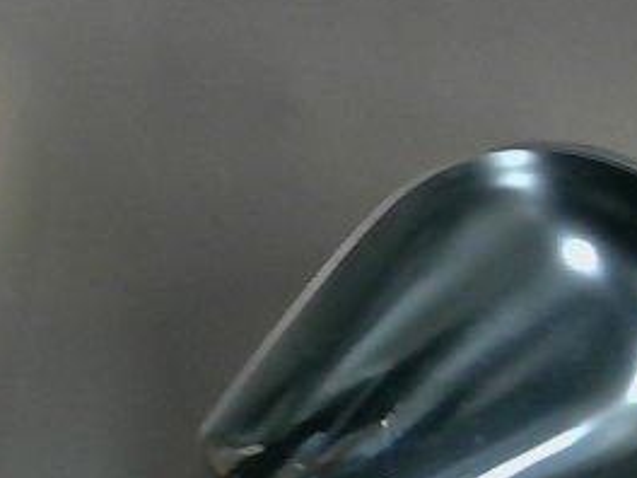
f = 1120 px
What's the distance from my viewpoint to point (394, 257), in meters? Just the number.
0.280

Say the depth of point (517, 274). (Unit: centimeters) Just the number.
27.9

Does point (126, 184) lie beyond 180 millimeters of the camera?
Yes.

